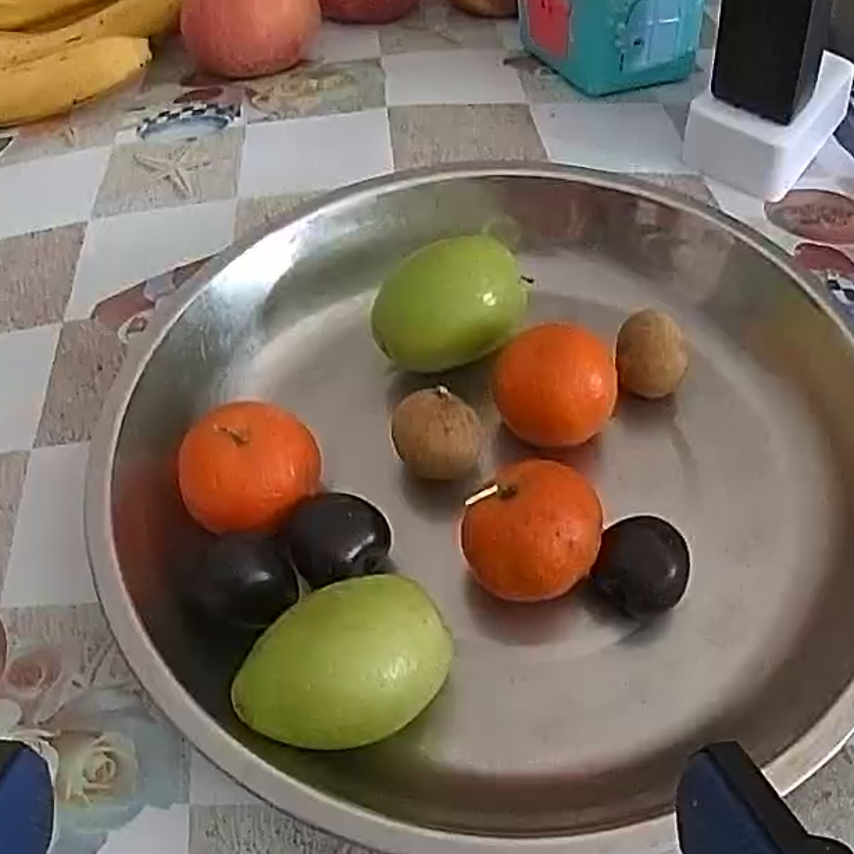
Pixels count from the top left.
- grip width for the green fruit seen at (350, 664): 4.9cm
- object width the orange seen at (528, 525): 3.6cm
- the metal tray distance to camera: 20.1cm
